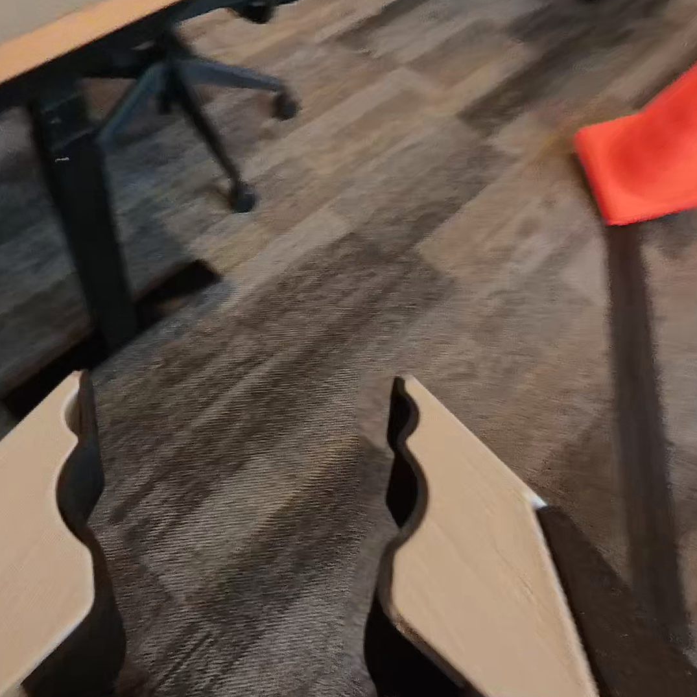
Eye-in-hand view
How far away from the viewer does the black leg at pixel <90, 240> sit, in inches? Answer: 33.3 inches
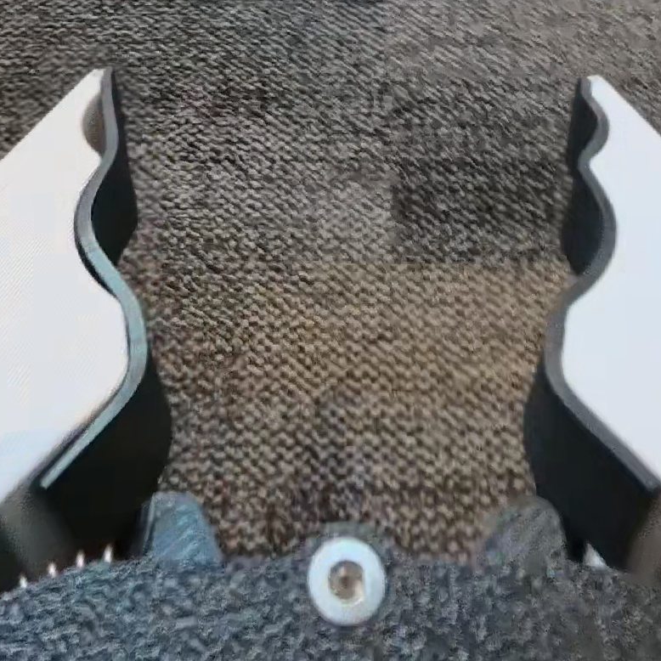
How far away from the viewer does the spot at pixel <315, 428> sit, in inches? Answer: 17.5 inches
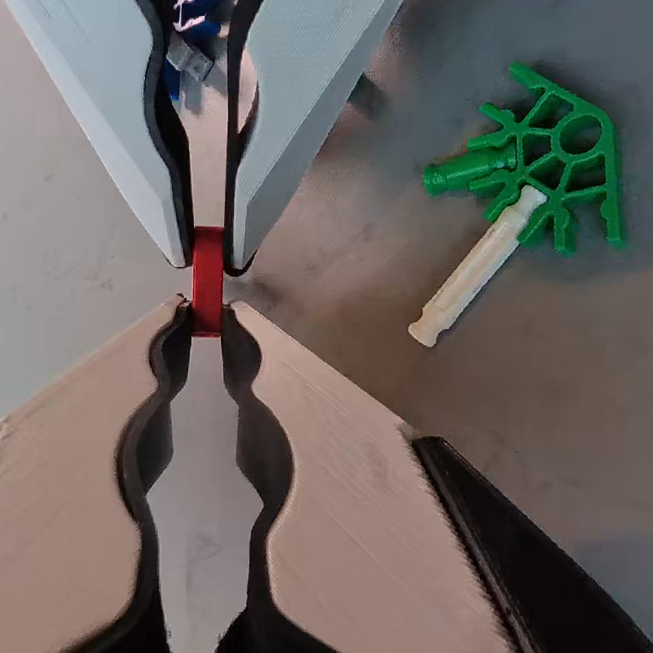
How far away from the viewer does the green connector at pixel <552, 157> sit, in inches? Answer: 5.0 inches
